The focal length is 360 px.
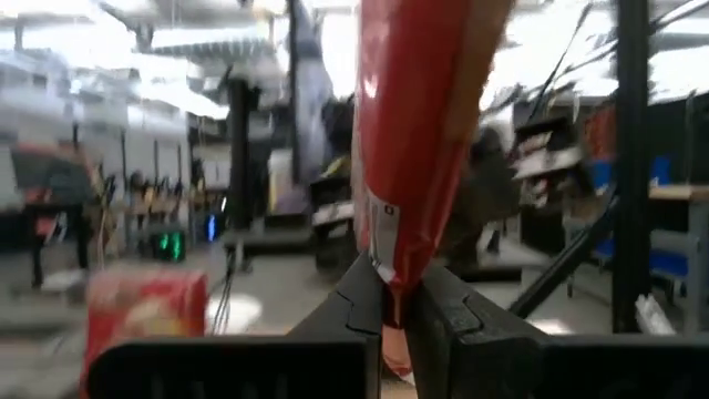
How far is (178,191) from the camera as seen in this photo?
4.496 m

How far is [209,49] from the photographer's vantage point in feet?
13.557

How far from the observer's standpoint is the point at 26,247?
145.39 inches

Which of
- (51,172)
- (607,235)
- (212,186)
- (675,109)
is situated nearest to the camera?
(607,235)

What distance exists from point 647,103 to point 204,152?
15.751ft

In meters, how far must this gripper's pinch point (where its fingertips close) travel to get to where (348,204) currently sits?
0.144

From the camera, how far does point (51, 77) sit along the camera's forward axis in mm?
3976

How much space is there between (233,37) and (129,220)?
95.28 inches

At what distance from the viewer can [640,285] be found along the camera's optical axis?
1.536 ft

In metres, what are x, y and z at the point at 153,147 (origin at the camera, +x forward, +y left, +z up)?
(4.393, 2.515, 0.676)

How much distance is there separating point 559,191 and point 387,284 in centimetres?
18.3

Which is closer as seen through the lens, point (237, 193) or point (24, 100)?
point (237, 193)

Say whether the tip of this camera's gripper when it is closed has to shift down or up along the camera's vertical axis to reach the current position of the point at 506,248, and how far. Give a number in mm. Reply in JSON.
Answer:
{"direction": "down", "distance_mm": 103}

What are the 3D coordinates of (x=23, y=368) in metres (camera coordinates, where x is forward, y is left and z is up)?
(2.129, 1.996, -0.991)

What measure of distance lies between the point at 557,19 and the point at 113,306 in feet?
14.727

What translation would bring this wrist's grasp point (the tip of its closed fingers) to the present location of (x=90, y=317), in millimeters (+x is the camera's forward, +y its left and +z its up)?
(263, 290, -101)

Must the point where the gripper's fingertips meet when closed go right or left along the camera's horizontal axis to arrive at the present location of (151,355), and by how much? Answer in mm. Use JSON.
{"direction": "left", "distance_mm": 30}

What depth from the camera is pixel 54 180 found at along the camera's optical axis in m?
3.585

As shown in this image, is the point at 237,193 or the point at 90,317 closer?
the point at 90,317

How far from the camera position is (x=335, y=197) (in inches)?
10.37

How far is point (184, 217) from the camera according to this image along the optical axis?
14.798ft

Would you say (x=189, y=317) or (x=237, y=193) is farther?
(x=237, y=193)

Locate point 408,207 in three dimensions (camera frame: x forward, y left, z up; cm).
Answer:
(7.3, -1.0, -0.1)

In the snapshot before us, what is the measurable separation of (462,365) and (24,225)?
502.9 centimetres

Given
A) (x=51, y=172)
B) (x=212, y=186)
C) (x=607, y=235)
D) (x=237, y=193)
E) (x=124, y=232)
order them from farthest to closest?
(x=212, y=186) → (x=124, y=232) → (x=51, y=172) → (x=237, y=193) → (x=607, y=235)

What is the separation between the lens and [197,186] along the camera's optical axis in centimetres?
460.2

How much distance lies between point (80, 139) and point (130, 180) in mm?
678
